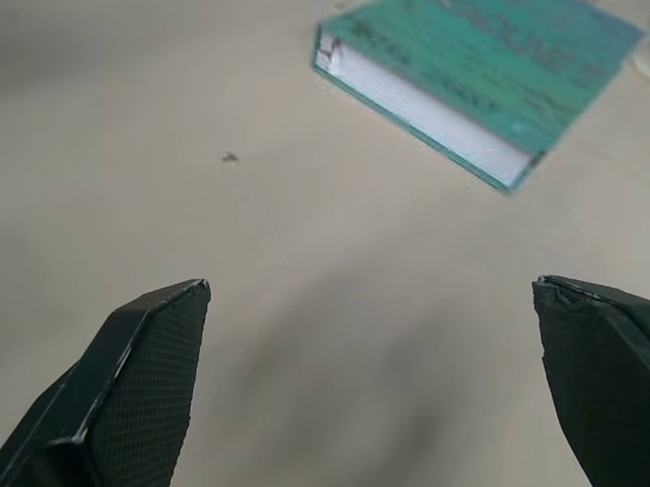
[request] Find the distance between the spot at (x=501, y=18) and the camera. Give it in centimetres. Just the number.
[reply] 35.9
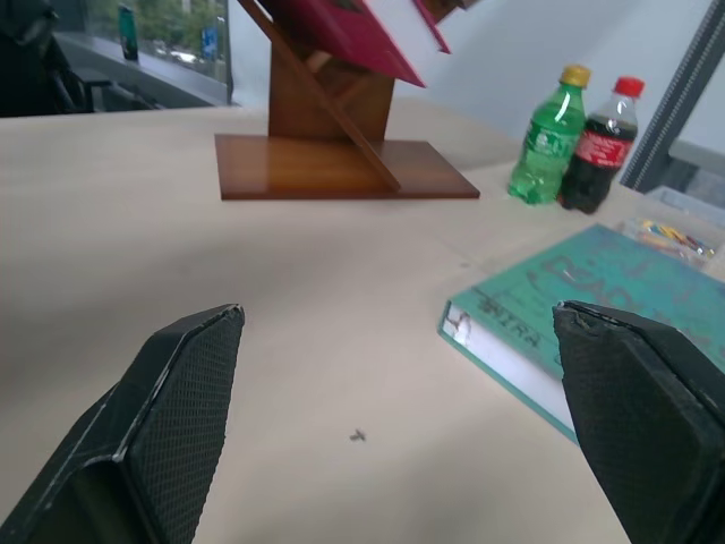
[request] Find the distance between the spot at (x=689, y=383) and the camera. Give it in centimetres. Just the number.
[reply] 6.3
